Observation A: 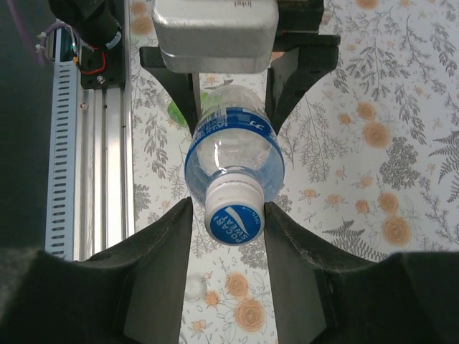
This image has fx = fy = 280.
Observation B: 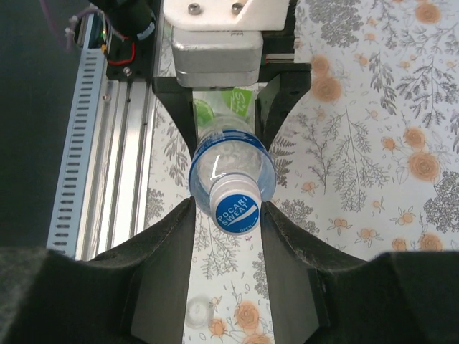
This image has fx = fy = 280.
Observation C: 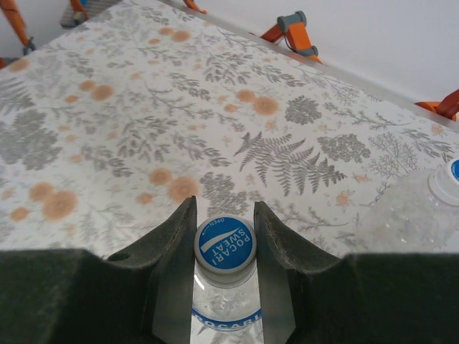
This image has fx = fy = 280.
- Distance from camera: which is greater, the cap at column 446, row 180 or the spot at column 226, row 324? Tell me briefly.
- The cap at column 446, row 180 is further.
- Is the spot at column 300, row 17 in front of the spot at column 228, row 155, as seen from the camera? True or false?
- False
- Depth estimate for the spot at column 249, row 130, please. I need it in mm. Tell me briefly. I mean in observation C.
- I'd say 439 millimetres.
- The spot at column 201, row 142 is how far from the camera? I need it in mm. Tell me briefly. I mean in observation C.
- Somewhere near 432 millimetres.
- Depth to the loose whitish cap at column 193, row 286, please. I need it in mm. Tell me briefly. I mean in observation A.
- It's roughly 382 millimetres from the lens.
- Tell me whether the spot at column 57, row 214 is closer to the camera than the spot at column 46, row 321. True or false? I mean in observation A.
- False
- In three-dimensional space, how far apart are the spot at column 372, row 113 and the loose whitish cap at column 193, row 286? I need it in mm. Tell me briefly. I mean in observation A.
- Just about 379 millimetres.
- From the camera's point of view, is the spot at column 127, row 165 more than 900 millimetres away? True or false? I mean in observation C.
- False
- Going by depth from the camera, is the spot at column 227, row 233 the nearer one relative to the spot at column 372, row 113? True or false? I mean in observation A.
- True
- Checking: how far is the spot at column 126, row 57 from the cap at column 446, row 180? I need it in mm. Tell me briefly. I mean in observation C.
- I'd say 559 millimetres.
